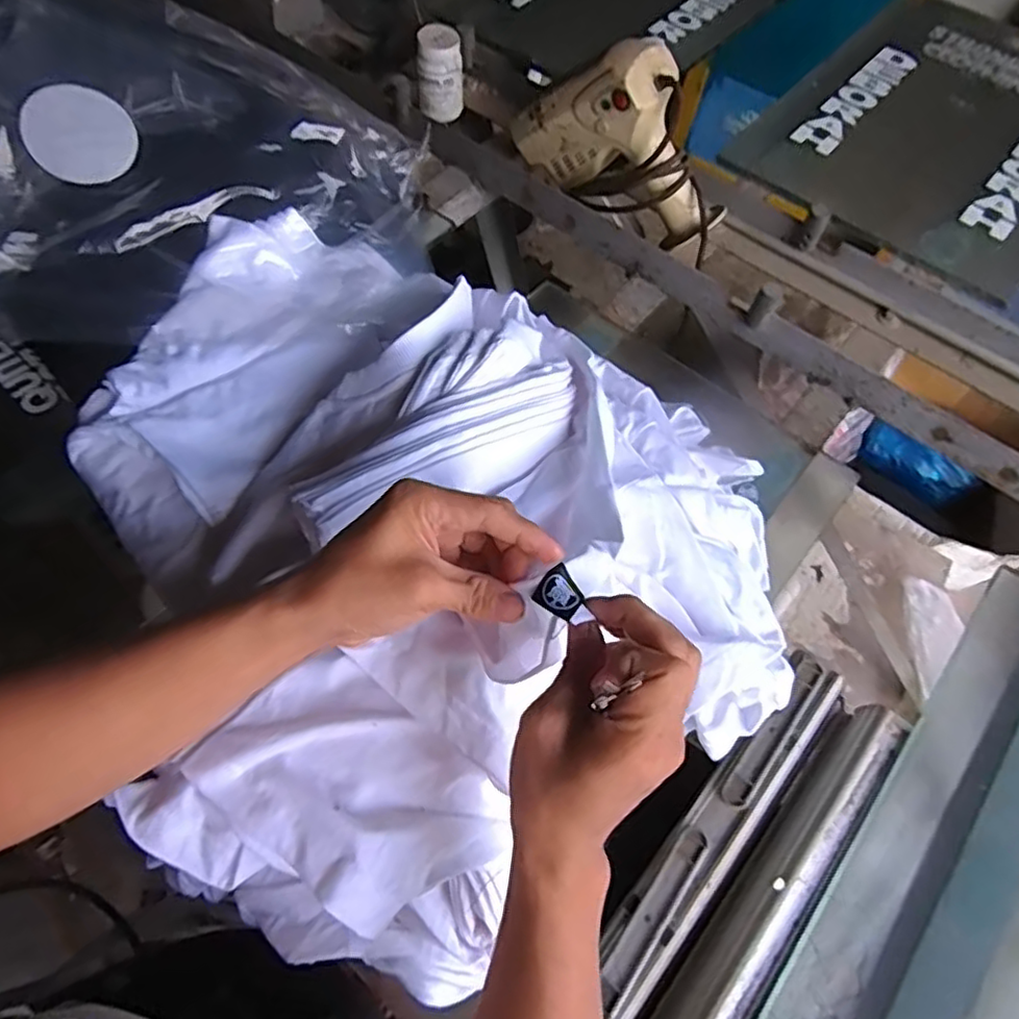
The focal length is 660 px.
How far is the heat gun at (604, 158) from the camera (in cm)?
76.6
